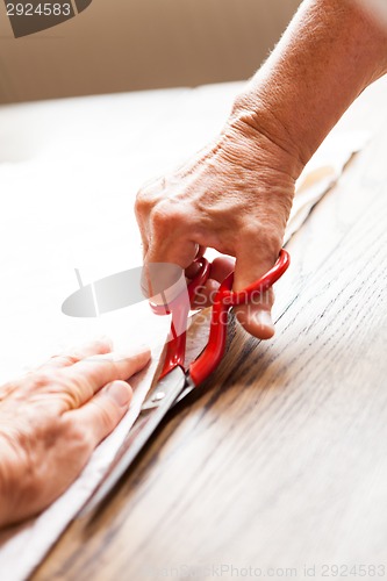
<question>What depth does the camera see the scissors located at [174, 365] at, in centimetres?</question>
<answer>Estimated at 62.9 cm.</answer>
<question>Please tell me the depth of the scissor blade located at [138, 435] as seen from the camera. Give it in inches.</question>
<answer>22.6 in.</answer>
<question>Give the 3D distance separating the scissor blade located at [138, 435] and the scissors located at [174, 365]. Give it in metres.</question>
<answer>My estimate is 0.068 m.</answer>
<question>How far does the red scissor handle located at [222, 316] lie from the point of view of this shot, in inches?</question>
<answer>25.4 in from the camera.</answer>
